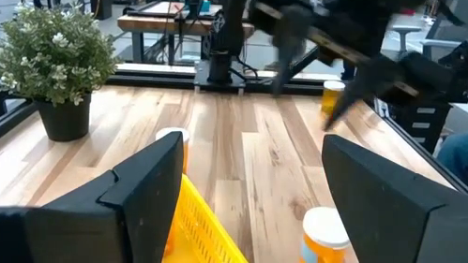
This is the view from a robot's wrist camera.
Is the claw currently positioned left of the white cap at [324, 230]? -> yes
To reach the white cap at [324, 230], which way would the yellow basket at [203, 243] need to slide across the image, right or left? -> right
